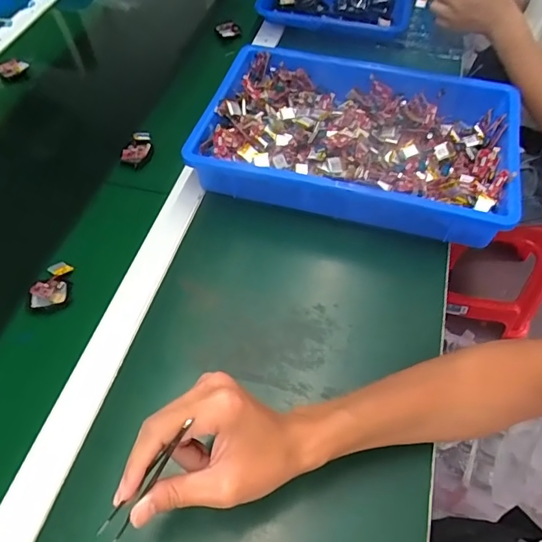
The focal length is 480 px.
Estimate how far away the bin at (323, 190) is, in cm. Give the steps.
Endpoints: (191, 130), (521, 186)
Physical size: about 42.6 cm
Size in the image = sqrt((521 - 191)^2 + (186 - 130)^2) = 335 px
Depth = focal length * physical size / size in the image = 480 * 42.6 / 335 = 61.0 cm
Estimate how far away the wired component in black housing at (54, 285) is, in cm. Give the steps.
Endpoints: (54, 263), (54, 307)
Physical size: about 4.7 cm
Size in the image = 307 - 263 = 44 px
Depth = focal length * physical size / size in the image = 480 * 4.7 / 44 = 51.3 cm
